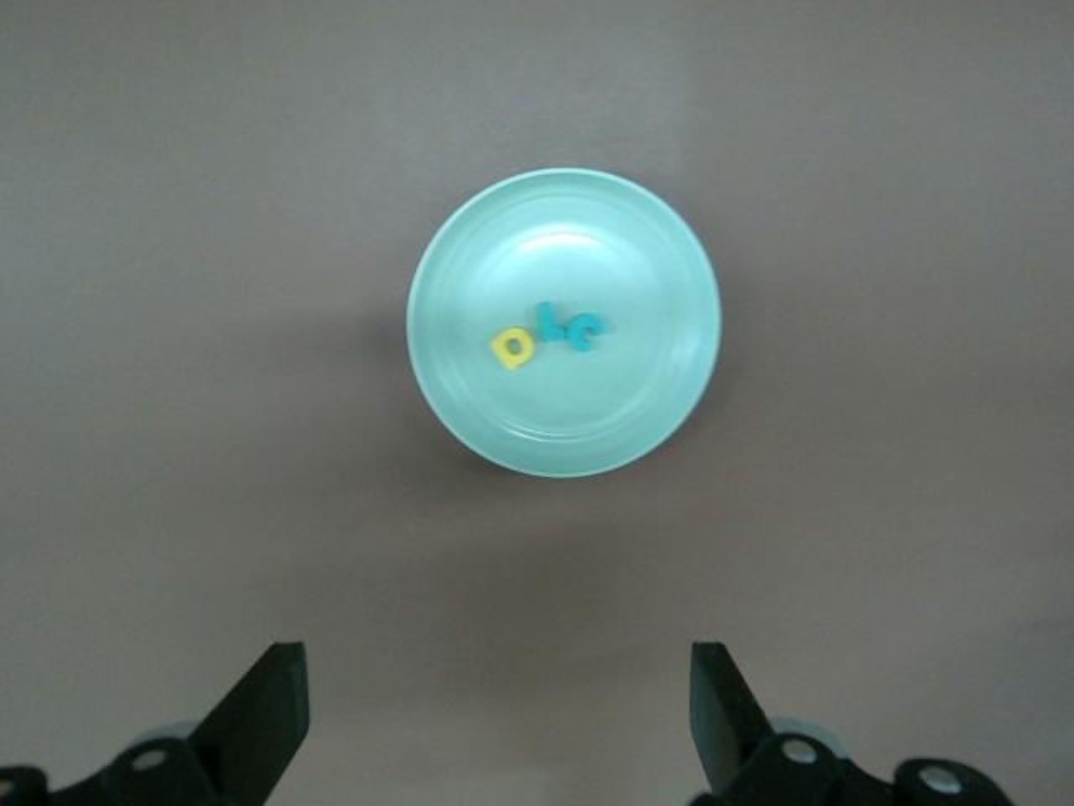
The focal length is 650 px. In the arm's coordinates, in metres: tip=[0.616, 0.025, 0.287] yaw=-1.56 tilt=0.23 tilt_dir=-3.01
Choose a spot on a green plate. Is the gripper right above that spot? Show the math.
Green plate: at (656, 234)
Where the gripper would land: (514, 371)
Offset right in the image ≈ 0.093 m
Offset up in the image ≈ 0.088 m
Image right, in the arm's axes = (cos(yaw), sin(yaw)) = (cos(-1.56), sin(-1.56)) = (0.011, -1.000)
Image up, in the arm's axes = (-sin(yaw), cos(yaw)) = (1.000, 0.011)
Move = offset right * image right + offset up * image up = 0.093 * (0.011, -1.000) + 0.088 * (1.000, 0.011) = (0.089, -0.092) m
Target = tip + move = (0.616, 0.025) + (0.089, -0.092) = (0.705, -0.067) m
Distance to move = sqrt(0.089^2 + (-0.092)^2) = 0.128 m
Lined up (within 0.02 m)? 0.128 >= 0.02, so no
